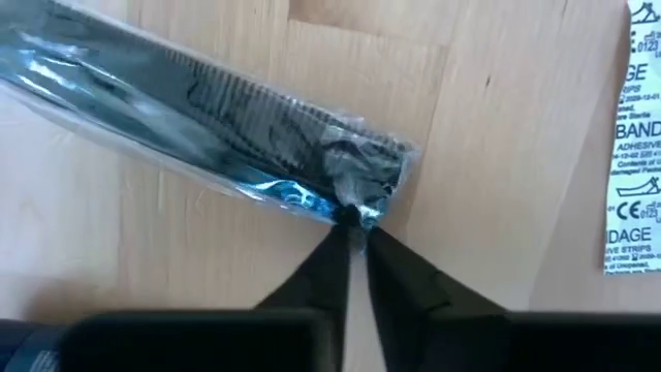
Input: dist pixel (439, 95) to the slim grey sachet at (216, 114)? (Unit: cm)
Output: 6.6
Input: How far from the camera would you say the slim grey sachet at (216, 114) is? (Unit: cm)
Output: 10.0
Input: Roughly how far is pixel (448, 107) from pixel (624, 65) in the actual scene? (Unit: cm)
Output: 5.0
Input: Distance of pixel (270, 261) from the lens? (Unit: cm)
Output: 11.2
